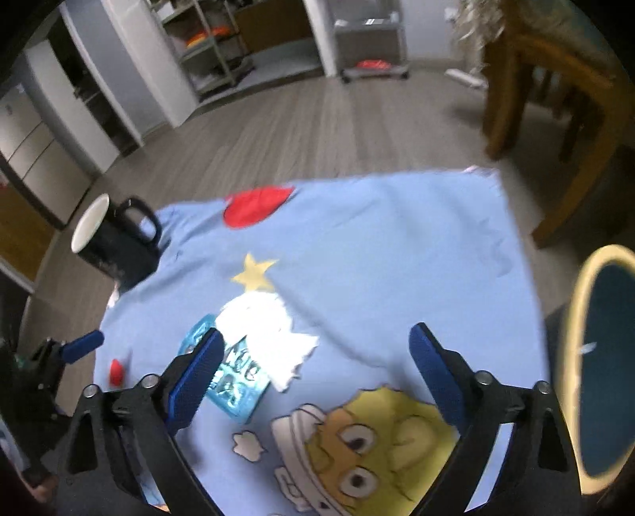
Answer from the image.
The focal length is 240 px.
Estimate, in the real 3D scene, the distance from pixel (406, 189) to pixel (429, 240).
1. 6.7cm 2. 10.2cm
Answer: 1
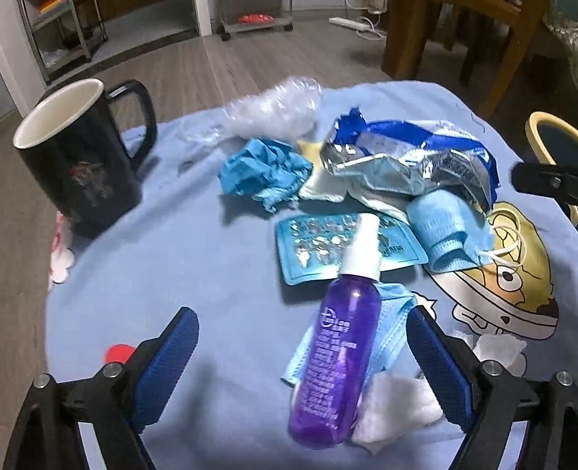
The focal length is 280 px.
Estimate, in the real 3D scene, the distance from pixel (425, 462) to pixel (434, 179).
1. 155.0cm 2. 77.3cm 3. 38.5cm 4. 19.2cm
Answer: 4
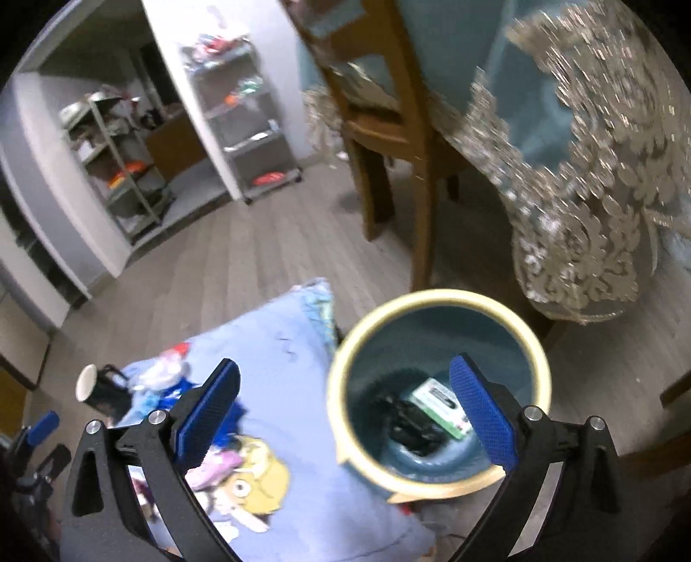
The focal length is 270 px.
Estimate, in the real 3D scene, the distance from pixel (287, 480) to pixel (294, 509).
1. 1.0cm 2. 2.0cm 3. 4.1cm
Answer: 3
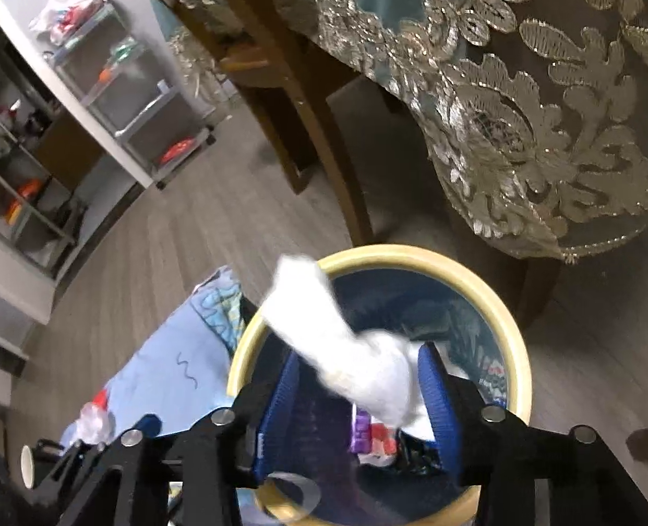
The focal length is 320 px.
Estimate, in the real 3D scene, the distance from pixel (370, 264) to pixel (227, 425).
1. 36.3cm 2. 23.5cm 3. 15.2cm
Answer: 2
